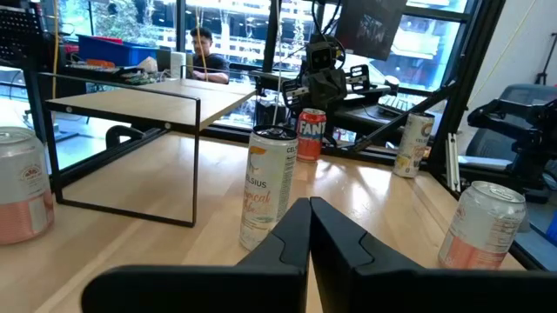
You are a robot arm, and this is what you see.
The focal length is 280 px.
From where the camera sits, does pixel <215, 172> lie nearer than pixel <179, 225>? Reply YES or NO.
NO
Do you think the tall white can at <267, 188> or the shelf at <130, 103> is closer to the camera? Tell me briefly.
Pretty sure it's the tall white can.
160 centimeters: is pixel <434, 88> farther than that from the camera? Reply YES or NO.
YES
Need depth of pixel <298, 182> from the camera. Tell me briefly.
It's about 57.5 centimeters away.
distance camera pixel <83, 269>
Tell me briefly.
Somewhere near 29.7 centimeters.
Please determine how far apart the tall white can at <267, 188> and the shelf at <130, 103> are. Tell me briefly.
Roughly 24.1 centimeters.
